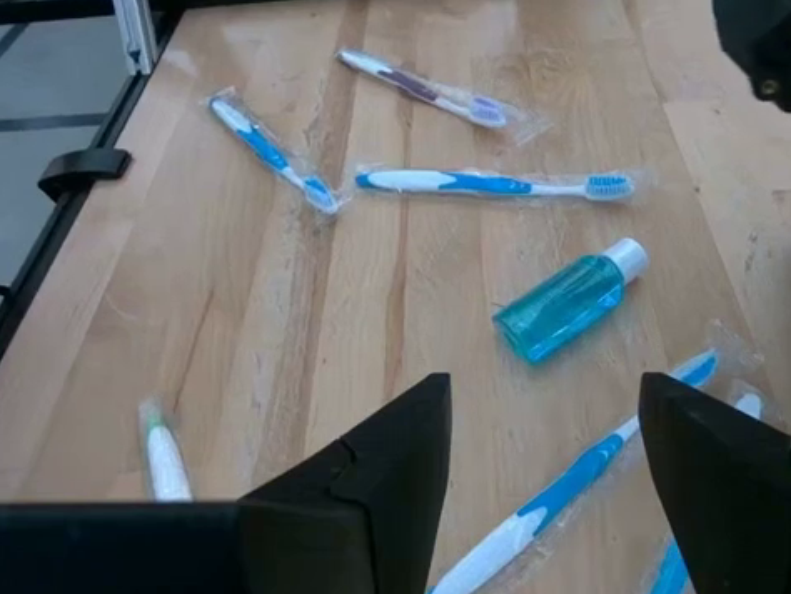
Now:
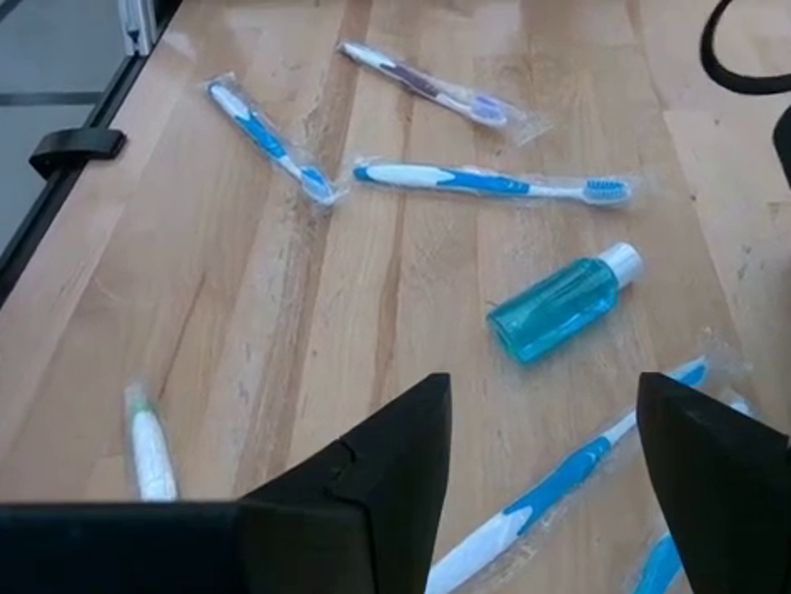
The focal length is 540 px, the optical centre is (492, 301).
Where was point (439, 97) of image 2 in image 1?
[438, 101]
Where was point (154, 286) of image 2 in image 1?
[164, 302]
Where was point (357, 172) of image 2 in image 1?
[359, 180]
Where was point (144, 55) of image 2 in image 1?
[146, 74]
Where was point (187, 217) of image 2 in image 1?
[194, 232]
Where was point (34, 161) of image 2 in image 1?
[43, 184]
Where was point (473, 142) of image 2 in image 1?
[473, 144]
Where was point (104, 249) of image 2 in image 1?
[114, 268]
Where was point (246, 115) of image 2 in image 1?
[247, 129]
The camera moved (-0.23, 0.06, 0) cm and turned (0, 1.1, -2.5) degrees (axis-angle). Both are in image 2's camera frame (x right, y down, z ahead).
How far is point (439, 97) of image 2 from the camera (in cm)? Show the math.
Same point in image 1: (438, 101)
Lens distortion: small
Without the rotation = (438, 101) rotated by (0, -1.1, 2.5) degrees = (436, 98)
Parallax in x = 436 - 439 = -3 px, too small to triangulate
Depth by eye ≈ 40.9 cm
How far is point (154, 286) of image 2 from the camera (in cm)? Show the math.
Same point in image 1: (164, 302)
Lens distortion: small
Without the rotation = (164, 302) rotated by (0, -1.1, 2.5) degrees = (150, 287)
Parallax in x = 150 - 154 = -4 px, too small to triangulate
Depth by eye ≈ 31.5 cm
